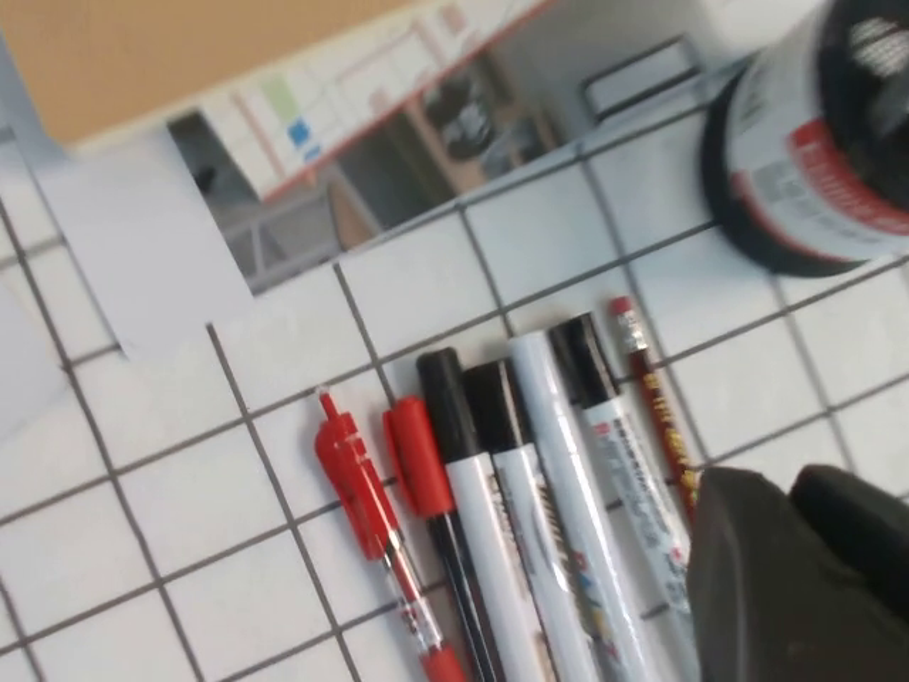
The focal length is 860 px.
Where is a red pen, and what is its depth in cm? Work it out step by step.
Position in the image: (348, 468)
Endpoints: (362, 551), (399, 534)
Size in the image = √((399 − 362)² + (551 − 534)²) = 41 px
Real size ≈ 1.4 cm
Depth = focal length × real size ÷ size in the image = 860 × 1.4 ÷ 41 = 29.4 cm
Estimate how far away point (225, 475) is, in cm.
29.4
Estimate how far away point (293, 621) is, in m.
0.29
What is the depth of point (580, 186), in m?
0.31
